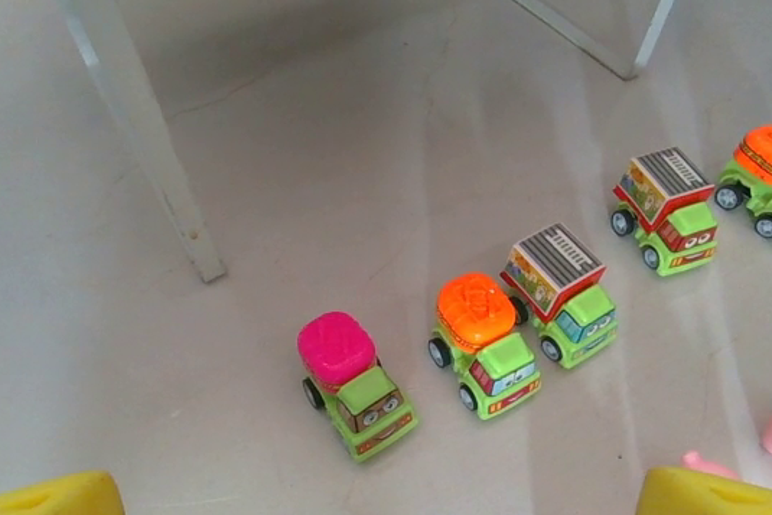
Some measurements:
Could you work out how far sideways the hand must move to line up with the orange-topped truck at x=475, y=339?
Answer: 3.7 cm to the right, approximately.
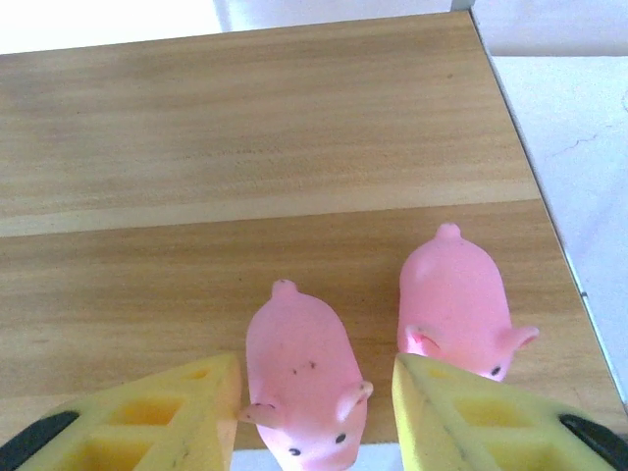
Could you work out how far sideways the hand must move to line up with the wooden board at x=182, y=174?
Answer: 5.7 cm to the left, approximately.
